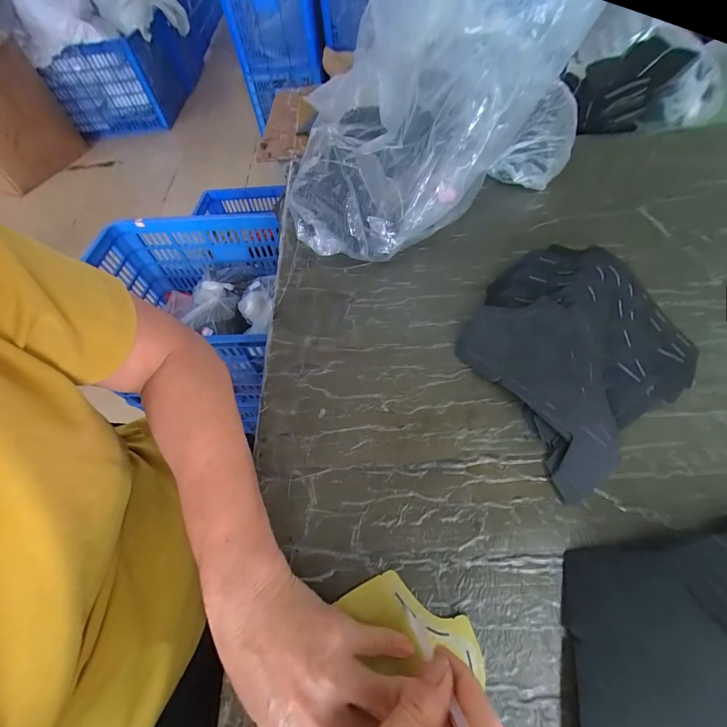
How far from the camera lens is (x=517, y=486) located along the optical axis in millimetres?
291

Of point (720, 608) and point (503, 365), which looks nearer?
point (720, 608)

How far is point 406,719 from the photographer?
16.2cm

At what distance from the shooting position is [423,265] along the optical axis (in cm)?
43.4

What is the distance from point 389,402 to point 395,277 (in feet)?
0.58

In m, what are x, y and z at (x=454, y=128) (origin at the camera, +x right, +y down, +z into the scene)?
(0.089, -0.228, 0.316)

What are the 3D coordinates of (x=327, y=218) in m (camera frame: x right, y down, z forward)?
(-0.047, -0.191, 0.429)

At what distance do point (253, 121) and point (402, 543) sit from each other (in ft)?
7.99

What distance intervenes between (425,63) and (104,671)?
0.62m

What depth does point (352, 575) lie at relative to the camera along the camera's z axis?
0.856ft

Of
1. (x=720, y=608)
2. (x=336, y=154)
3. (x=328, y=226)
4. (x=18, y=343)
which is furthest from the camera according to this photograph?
(x=328, y=226)

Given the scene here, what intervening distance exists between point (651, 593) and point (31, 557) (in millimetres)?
385

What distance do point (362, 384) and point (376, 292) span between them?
13.1 centimetres

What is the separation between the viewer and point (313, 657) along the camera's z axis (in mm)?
190

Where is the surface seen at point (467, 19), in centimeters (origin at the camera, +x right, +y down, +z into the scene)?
(10.8, -35.5, 33.6)

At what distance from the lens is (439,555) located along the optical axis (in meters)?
0.27

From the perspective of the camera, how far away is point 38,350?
0.19 metres

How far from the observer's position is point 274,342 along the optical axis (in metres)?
0.38

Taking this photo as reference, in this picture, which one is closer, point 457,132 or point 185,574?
point 185,574

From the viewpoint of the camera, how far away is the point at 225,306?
85.9cm

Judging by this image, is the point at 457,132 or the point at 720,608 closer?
the point at 720,608

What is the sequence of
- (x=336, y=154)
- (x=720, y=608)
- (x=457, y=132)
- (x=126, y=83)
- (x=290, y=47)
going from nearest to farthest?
(x=720, y=608)
(x=457, y=132)
(x=336, y=154)
(x=290, y=47)
(x=126, y=83)

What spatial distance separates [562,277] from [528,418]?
0.16m
